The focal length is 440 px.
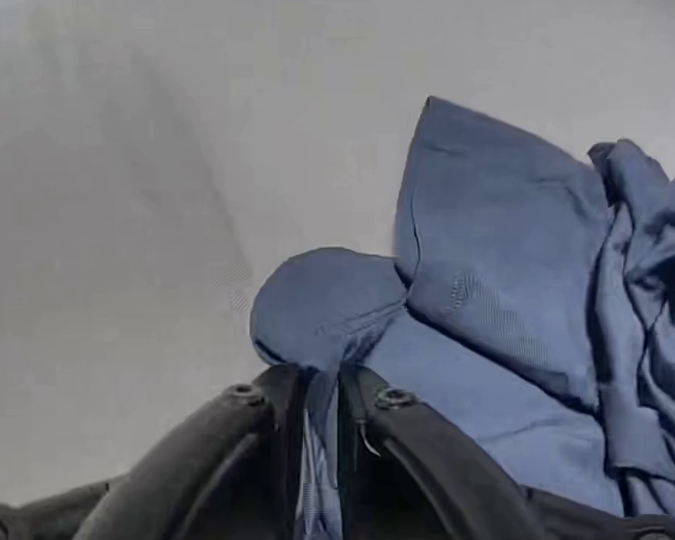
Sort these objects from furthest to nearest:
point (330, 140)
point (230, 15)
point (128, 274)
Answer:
point (230, 15), point (330, 140), point (128, 274)

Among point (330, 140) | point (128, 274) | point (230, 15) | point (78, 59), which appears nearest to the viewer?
point (128, 274)

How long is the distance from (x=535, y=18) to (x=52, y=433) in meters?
0.56

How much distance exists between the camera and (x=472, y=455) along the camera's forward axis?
2.95 inches

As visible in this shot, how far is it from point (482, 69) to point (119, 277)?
32.1cm

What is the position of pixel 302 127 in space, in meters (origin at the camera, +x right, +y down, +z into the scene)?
(-0.023, -0.093, 0.276)

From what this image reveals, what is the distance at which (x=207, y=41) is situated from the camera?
334 mm

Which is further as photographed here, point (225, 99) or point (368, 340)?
point (225, 99)

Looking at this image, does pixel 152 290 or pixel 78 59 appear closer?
pixel 152 290

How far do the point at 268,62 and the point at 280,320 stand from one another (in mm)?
228

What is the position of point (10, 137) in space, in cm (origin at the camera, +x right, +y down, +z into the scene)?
(-24.6, -8.8, 25.7)

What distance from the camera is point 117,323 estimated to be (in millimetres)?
194

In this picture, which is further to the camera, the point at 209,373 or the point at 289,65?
the point at 289,65

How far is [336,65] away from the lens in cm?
32.1

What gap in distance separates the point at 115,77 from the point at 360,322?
27.9cm

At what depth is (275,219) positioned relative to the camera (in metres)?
0.23

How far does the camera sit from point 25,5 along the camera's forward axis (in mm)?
389

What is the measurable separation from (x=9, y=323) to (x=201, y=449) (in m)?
0.18

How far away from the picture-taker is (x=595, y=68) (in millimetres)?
362

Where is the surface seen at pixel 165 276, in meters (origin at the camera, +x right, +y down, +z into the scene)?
(-0.085, 0.005, 0.209)

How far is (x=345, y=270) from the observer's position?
21.0 cm

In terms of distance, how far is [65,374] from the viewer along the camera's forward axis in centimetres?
17.7

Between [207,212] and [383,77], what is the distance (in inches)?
7.07
